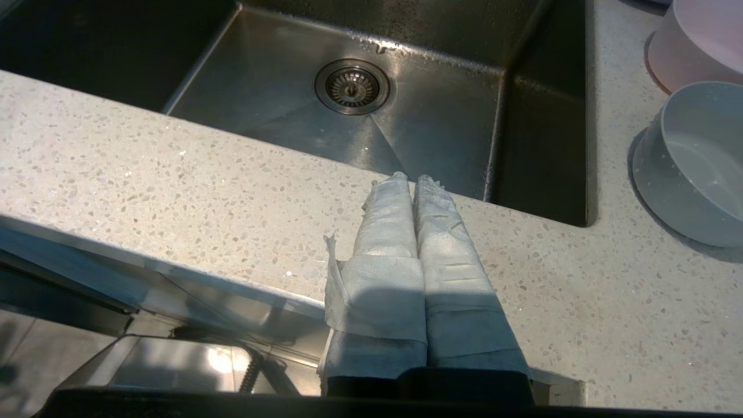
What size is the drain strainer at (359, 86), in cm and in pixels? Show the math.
True size: about 11.6 cm
Opposite edges: (315, 86), (389, 86)
Size in pixels = 389 - 315 = 74 px
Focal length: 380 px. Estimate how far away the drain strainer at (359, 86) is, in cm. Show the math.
Depth = focal length * true size / size in pixels = 380 * 11.6 / 74 = 59.6 cm
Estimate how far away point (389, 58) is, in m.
0.619
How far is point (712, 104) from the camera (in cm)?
28.2
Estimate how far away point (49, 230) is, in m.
0.224
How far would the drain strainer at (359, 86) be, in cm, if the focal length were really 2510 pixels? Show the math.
Depth = focal length * true size / size in pixels = 2510 * 11.6 / 74 = 393.5 cm
